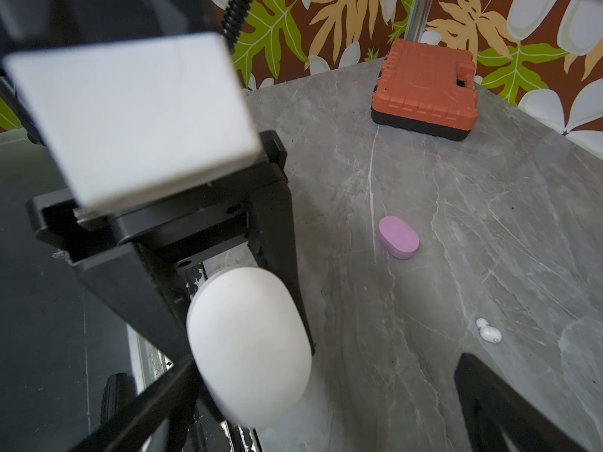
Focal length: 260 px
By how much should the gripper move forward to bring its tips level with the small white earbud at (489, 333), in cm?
Approx. 13.8cm.

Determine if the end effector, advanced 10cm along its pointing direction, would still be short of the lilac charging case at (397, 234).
yes

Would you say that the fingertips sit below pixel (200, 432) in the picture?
No.

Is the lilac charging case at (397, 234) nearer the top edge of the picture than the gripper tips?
Yes.

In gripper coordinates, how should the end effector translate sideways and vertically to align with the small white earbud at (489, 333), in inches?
To line the gripper up with the small white earbud at (489, 333) in its own frame, it should move 7.3in right and 5.6in down.

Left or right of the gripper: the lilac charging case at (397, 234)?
Pretty sure it's right.

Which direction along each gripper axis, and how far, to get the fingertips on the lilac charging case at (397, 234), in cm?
The gripper should go 9.9cm right, 7.4cm down and 23.2cm forward.

